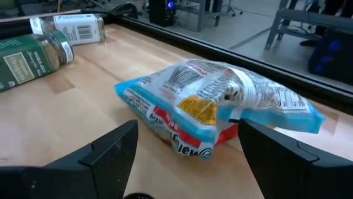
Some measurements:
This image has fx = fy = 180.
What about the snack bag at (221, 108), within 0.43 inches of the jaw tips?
Nope.

